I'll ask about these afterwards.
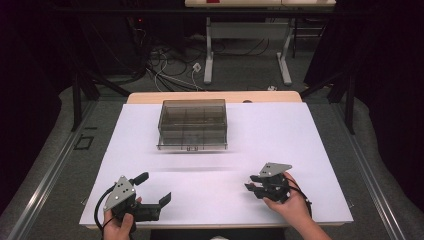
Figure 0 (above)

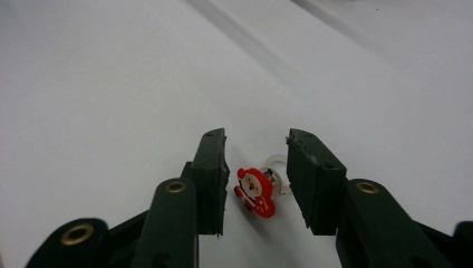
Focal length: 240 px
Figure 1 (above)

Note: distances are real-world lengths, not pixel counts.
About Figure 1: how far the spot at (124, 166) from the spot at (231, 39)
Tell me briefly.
Roughly 11.8 cm.

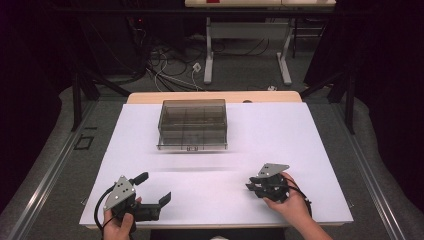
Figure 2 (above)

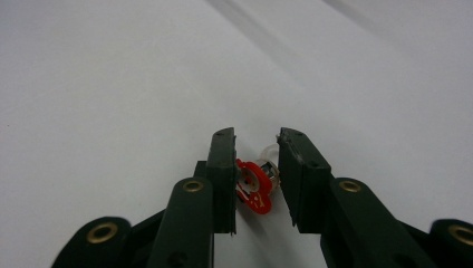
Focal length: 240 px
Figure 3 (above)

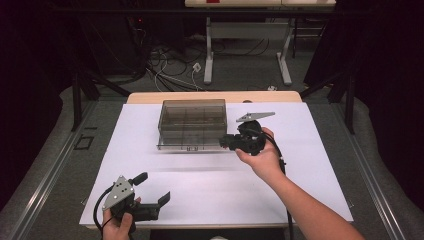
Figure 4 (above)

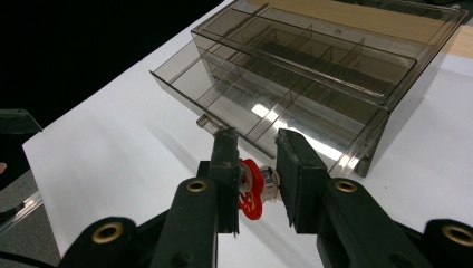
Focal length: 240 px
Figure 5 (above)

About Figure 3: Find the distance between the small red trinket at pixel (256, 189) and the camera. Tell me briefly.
Estimated at 8.3 cm.

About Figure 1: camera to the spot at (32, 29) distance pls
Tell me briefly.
The depth is 19.1 cm.

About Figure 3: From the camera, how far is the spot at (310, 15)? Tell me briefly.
I'd estimate 17.3 cm.

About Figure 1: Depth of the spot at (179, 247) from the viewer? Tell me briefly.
It's 4.8 cm away.

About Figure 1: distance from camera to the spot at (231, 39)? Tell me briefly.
18.3 cm, roughly.

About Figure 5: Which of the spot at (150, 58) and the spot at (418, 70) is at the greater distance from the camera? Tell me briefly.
I'd go with the spot at (150, 58).

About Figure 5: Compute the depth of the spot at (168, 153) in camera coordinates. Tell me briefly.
It's 32.6 cm away.

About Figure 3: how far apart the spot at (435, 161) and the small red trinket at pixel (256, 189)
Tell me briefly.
~10.3 cm

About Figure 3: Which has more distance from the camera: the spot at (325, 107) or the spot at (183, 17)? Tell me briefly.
Probably the spot at (183, 17).

